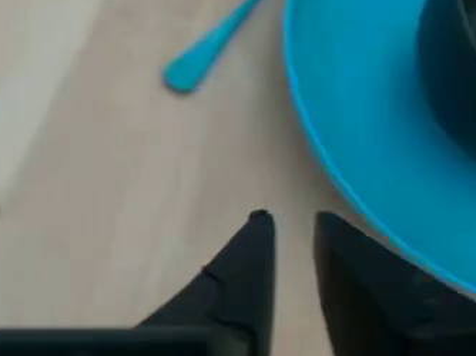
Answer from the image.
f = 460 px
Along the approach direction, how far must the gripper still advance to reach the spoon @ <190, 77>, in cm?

13.8

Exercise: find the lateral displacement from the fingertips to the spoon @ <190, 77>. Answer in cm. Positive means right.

-4.4

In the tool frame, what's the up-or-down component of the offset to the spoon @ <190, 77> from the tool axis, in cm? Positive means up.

1.2

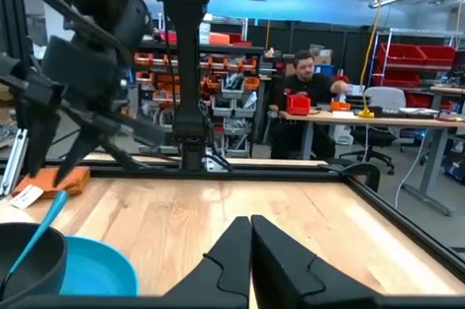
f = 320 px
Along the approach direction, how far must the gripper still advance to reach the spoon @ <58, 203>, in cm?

22.3

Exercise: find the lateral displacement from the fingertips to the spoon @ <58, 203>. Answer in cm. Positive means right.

-18.6

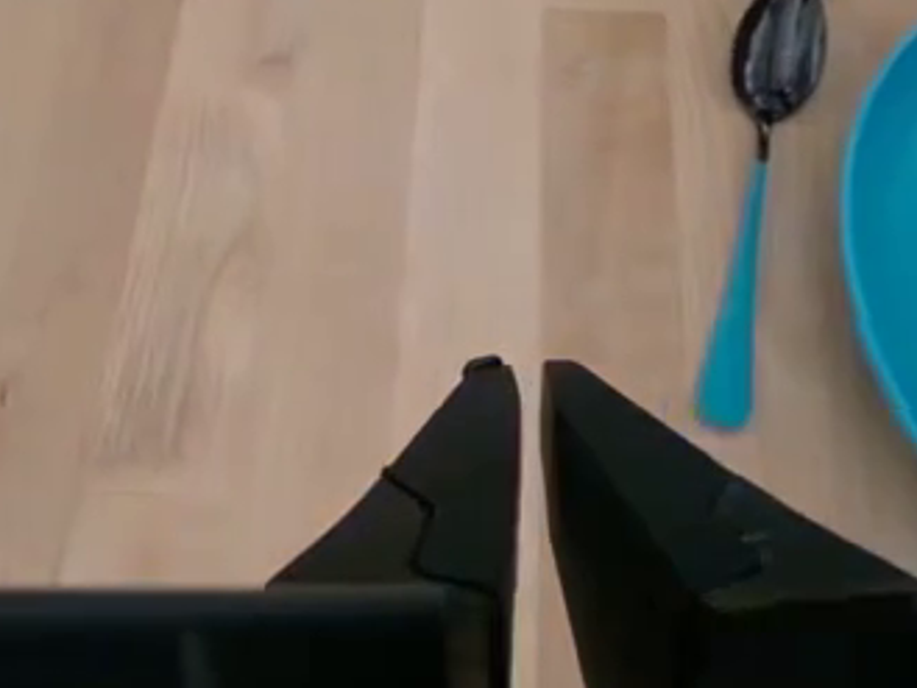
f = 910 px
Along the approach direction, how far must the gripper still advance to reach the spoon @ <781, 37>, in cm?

23.9

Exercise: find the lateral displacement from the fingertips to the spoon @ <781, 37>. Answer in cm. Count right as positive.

11.0

